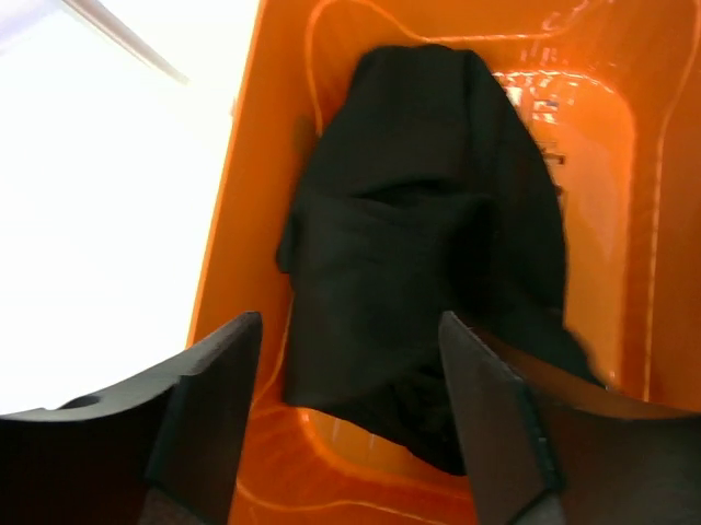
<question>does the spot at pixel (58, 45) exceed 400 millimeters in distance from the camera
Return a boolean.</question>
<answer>True</answer>
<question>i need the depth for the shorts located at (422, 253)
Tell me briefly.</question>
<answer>Depth: 242 millimeters.</answer>
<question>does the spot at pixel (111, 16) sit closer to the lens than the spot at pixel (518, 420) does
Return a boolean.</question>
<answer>False</answer>
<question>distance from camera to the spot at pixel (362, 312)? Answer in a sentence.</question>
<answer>The camera is 247 millimeters from the spot at pixel (362, 312).</answer>
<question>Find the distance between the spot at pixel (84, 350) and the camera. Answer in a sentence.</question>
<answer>It's 455 millimeters away.</answer>
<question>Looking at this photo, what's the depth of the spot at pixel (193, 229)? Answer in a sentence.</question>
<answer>It's 446 millimeters away.</answer>
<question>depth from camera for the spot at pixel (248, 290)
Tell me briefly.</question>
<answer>277 millimeters from the camera.</answer>
